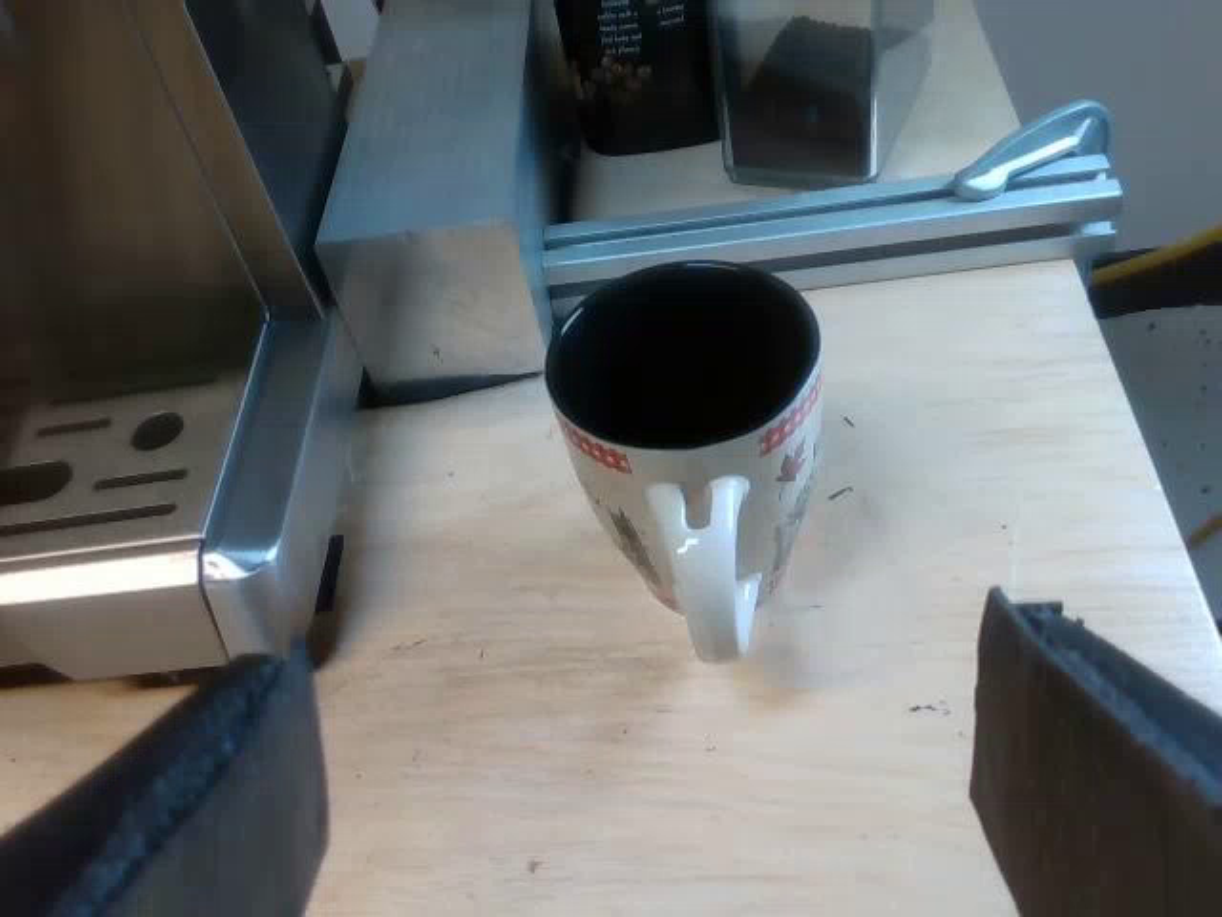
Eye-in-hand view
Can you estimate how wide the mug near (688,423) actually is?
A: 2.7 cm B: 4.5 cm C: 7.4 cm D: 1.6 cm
C
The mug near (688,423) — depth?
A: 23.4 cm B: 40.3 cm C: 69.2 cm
B
